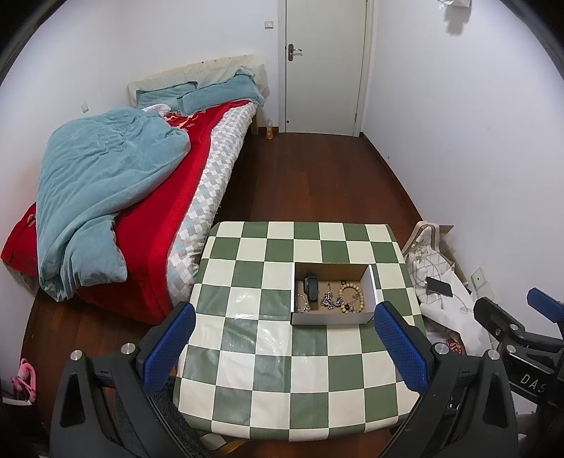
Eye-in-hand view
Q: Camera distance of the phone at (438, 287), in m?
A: Approximately 0.753 metres
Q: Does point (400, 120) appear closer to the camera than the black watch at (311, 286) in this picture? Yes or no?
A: No
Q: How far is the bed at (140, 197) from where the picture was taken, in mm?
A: Approximately 637 millimetres
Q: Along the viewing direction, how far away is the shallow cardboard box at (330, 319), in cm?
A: Approximately 42.0 centimetres
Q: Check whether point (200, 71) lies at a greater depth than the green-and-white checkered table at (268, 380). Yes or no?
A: Yes
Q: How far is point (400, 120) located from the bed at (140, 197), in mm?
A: Approximately 1795 millimetres
